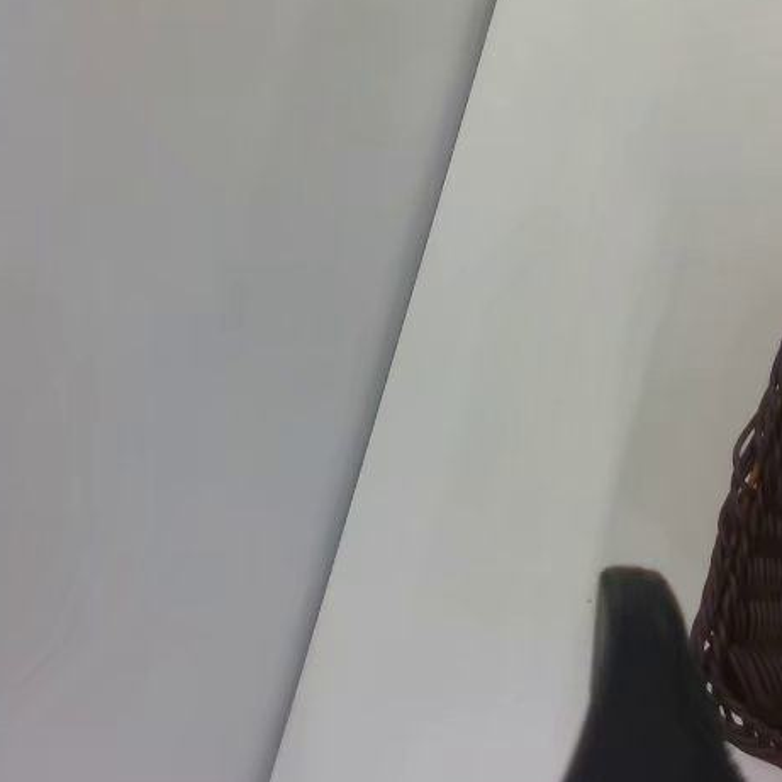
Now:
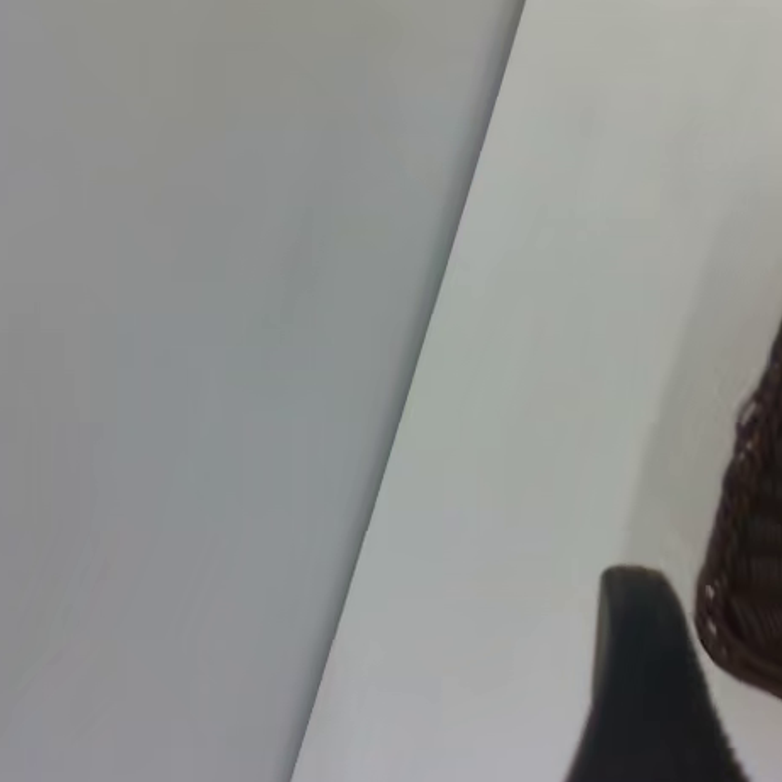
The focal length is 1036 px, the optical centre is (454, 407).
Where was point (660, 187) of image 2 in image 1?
[639, 182]
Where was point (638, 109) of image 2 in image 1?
[614, 96]
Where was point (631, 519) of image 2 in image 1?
[612, 545]
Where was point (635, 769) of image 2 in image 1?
on the gripper
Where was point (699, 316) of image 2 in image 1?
[683, 323]
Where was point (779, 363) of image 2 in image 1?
[781, 385]
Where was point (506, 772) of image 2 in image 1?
out of view
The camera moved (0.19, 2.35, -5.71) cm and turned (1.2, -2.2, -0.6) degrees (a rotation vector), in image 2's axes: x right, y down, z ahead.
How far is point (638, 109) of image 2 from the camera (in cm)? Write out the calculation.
In image 1: (614, 96)
Lens distortion: small
Corrected for the turn = (614, 96) rotated by (-1.2, 2.2, 0.6) degrees = (657, 119)
Parallax in x = 657 - 638 = 19 px
Pixels from centre = 657 - 454 = 203 px
Depth = (focal length * move right - pixels from centre * move ahead) / parallax = (1036 * 0.19 - 203 * (-5.71)) / 19 = (196.84 - (-1159.13)) / 19 = 1355.97 / 19 = 71.4 cm
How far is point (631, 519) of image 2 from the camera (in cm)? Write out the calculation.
In image 1: (612, 545)
Lens distortion: small
Corrected for the turn = (612, 545) rotated by (-1.2, 2.2, 0.6) degrees = (652, 570)
Parallax in y = 570 - 519 = 51 px
Pixels from centre = 570 - 407 = 163 px
Depth = (focal length * move down - pixels from centre * move ahead) / parallax = (1036 * 2.35 - 163 * (-5.71)) / 51 = (2434.6 - (-930.73)) / 51 = 3365.33 / 51 = 66.0 cm
